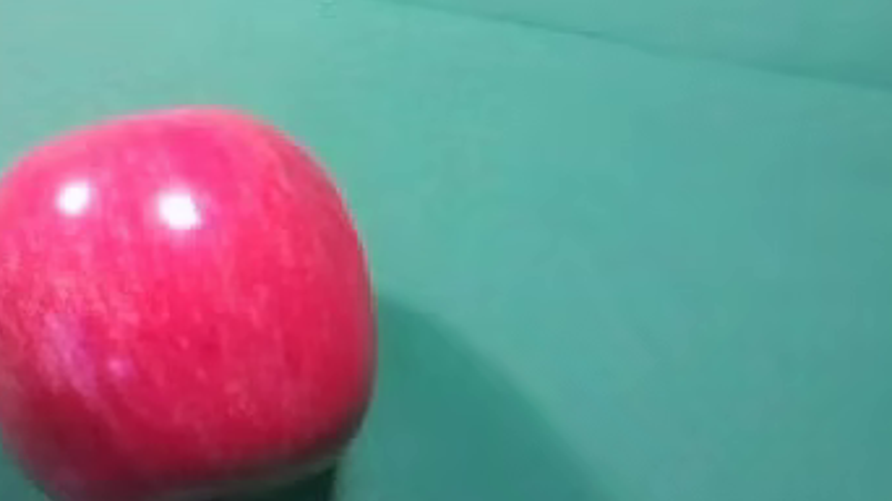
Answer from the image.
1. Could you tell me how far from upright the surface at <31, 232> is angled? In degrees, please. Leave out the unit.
65
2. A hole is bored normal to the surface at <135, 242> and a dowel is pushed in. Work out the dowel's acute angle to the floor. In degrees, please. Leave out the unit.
82
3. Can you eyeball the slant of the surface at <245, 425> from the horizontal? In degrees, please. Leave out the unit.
46
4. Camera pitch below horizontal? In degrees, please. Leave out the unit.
72
